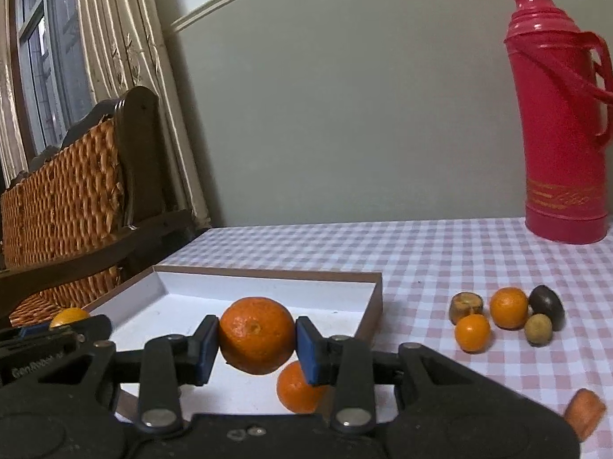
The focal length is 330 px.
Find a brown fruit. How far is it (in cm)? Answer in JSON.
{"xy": [466, 303], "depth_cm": 24.6}
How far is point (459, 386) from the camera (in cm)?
6.1
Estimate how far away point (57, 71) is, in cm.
125.3
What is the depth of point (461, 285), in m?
0.310
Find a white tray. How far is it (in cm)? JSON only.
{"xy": [168, 299], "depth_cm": 45.4}
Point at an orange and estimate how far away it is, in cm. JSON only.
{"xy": [256, 333], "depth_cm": 12.3}
